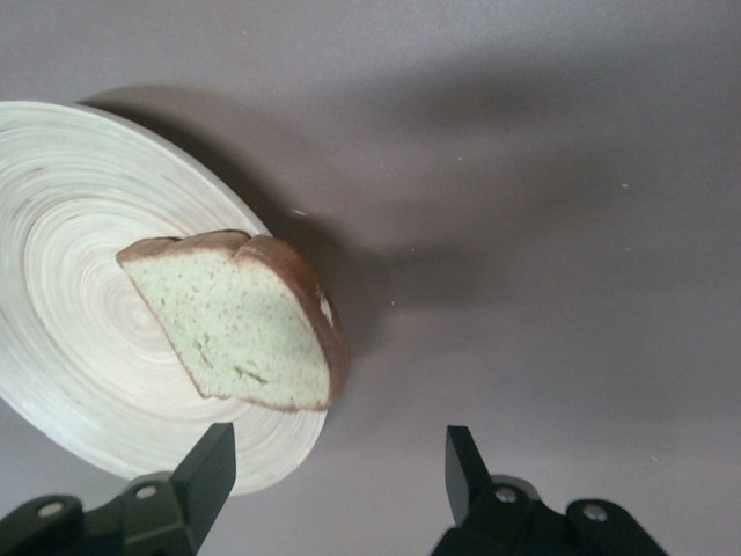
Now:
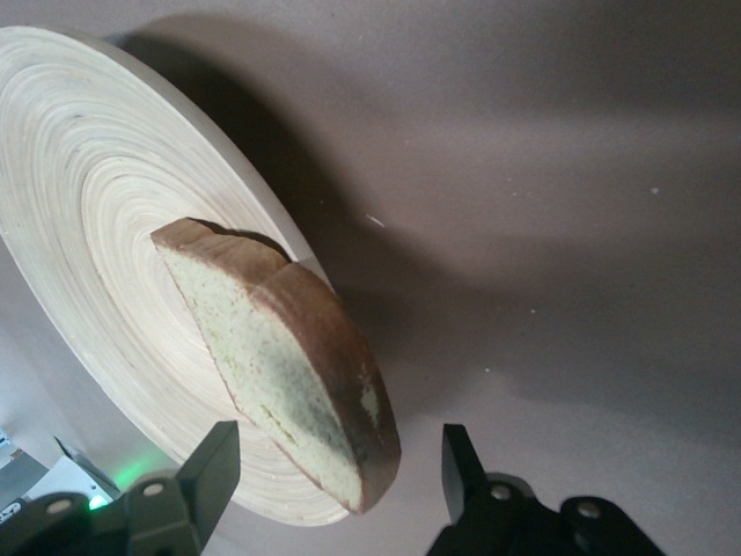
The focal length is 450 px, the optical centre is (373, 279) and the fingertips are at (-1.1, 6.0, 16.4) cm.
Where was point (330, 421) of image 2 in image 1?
[302, 329]
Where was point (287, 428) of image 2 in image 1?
[261, 369]
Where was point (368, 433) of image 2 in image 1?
[328, 331]
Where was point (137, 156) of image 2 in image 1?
[95, 195]
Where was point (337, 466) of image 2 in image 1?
[308, 371]
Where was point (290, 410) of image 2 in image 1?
[265, 348]
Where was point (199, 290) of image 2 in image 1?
[173, 283]
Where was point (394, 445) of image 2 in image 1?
[344, 342]
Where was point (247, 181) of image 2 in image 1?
[217, 185]
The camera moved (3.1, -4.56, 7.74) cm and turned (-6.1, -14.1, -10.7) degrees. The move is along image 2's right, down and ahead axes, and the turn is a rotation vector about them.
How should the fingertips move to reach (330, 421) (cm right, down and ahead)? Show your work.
In image 1: (302, 329)
Lens distortion: small
Without the rotation = (302, 329) rotated by (6.1, 14.1, 10.7) degrees = (409, 277)
Parallax in y = 277 − 421 = -144 px
Pixels from centre = 277 − 279 = -2 px
Depth = (focal length × move down − pixels from centre × move ahead) / parallax = (450 × (-4.56) − (-2) × 7.74) / (-144) = (-2052 − (-15.48)) / (-144) = -2036.52 / (-144) = 14.1 cm
Right of the camera = (x − centre x) × depth / focal length = (330 − 373) × 14.1 / 450 = -1.3 cm
Down from the camera = (y − centre y) × depth / focal length = (421 − 279) × 14.1 / 450 = 4.4 cm
Offset = (right, down, depth) − fingertips = (-1.3, 4.4, 14.1) − (-1.1, 6.0, 16.4) = (-0.2, -1.6, -2.3) cm
Is that point where the fingertips would close? maybe
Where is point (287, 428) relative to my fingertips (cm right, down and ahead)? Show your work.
In image 1: (261, 369)
Lens distortion: small
Without the rotation = (261, 369) rotated by (6.1, 14.1, 10.7) degrees = (365, 307)
Parallax in y = 307 − 428 = -121 px
Pixels from centre = 307 − 279 = 28 px
Depth = (focal length × move down − pixels from centre × move ahead) / parallax = (450 × (-4.56) − 28 × 7.74) / (-121) = (-2052 − 216.72) / (-121) = -2268.72 / (-121) = 18.7 cm
Right of the camera = (x − centre x) × depth / focal length = (287 − 373) × 18.7 / 450 = -3.6 cm
Down from the camera = (y − centre y) × depth / focal length = (428 − 279) × 18.7 / 450 = 6.2 cm
Offset = (right, down, depth) − fingertips = (-3.6, 6.2, 18.7) − (-1.1, 6.0, 16.4) = (-2.5, 0.2, 2.3) cm
Is that point where the fingertips would close? no
